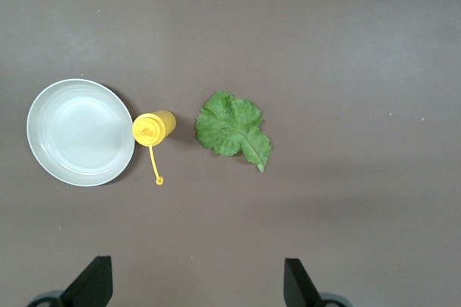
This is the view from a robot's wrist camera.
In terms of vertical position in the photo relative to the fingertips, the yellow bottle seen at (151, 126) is further up.
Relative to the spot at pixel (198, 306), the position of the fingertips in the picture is higher.
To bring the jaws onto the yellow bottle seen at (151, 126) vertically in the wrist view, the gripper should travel 7 centimeters up.
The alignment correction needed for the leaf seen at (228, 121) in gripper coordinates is 3 centimeters right and 8 centimeters up.
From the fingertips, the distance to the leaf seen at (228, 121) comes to 40 centimeters.
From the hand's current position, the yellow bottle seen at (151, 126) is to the left.
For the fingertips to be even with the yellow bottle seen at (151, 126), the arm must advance 25 centimeters.
